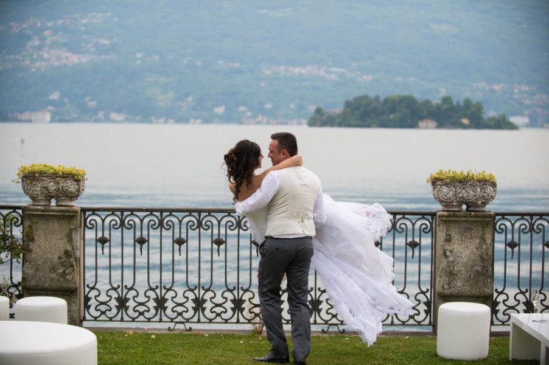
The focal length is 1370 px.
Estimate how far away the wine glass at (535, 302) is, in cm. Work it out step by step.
Edge pixels: (535, 288), (535, 312)
Physical span ≈ 21.9 cm
Span in the image = 312 - 288 = 24 px
Distance from the camera = focal length · physical span / span in the image = 1370 · 21.9 / 24 = 1250.1 cm
